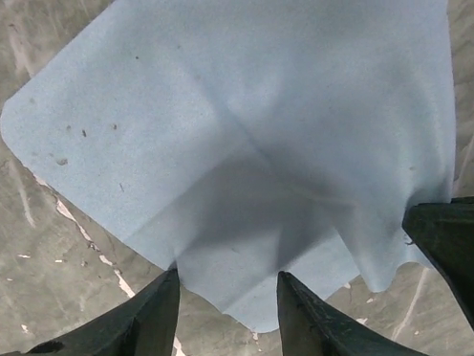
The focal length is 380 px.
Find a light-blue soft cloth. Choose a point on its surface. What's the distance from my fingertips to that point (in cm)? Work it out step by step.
Where the fingertips would meet: pixel (233, 279), depth: about 14.9 cm
Light-blue soft cloth: pixel (247, 139), depth: about 12.5 cm
Forward = object depth - fingertip depth = 12.5 - 14.9 = -2.4 cm
Right of the fingertips: about 0.4 cm
Down from the fingertips: about -5.0 cm
Straight-line distance = sqrt(forward^2 + right^2 + down^2) = sqrt((-2.4)^2 + 0.4^2 + (-5.0)^2) = 5.6 cm
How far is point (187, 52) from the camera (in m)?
0.107
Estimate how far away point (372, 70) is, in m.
0.119
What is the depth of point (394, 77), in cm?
12.1
